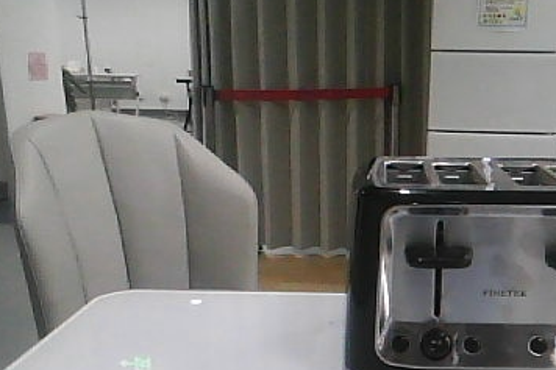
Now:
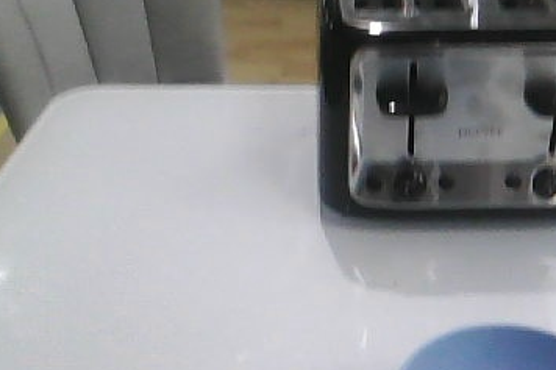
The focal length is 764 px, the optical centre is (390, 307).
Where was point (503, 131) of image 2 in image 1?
[526, 293]
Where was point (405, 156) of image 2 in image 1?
[431, 316]
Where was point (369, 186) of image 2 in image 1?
[395, 346]
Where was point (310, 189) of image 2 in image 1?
[335, 364]
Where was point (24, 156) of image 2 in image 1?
[57, 333]
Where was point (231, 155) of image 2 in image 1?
[258, 336]
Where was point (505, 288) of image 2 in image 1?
out of view
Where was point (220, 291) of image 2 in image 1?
out of view
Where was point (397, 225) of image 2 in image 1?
out of view
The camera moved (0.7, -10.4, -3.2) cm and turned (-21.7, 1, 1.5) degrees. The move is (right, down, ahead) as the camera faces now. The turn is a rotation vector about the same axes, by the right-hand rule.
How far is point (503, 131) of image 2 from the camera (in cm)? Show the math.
Same point in image 1: (526, 293)
Lens distortion: small
Corrected for the turn = (526, 293) rotated by (21.7, -1, -1.5) degrees = (519, -17)
Parallax in y = -17 − 131 = -148 px
Pixels from centre = -17 − 307 = -324 px
Depth = (focal length × move down − pixels from centre × move ahead) ÷ parallax = (764 × (-10.4) − (-324) × (-3.2)) ÷ (-148) = (-7945.6 − 1036.8) ÷ (-148) = -8982.4 ÷ (-148) = 60.7 cm
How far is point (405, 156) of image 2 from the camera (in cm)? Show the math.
Same point in image 1: (431, 316)
Lens distortion: small
Corrected for the turn = (431, 316) rotated by (21.7, -1, -1.5) degrees = (416, 12)
Parallax in y = 12 − 156 = -144 px
Pixels from centre = 12 − 307 = -295 px
Depth = (focal length × move down − pixels from centre × move ahead) ÷ parallax = (764 × (-10.4) − (-295) × (-3.2)) ÷ (-144) = (-7945.6 − 944) ÷ (-144) = -8889.6 ÷ (-144) = 61.7 cm
